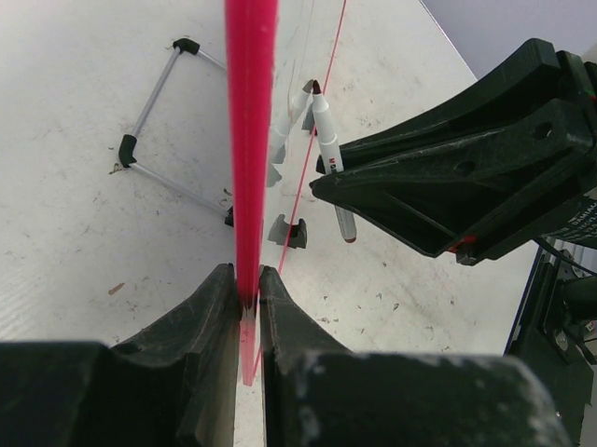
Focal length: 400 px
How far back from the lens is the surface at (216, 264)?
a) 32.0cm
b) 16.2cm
a

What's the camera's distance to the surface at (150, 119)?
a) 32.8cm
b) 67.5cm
a

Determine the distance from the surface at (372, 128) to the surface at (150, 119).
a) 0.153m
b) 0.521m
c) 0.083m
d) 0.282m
d

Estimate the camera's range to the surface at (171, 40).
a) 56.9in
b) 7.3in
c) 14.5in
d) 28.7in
c

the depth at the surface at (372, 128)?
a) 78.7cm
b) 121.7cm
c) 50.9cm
c

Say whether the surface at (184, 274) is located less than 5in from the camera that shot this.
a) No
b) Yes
a

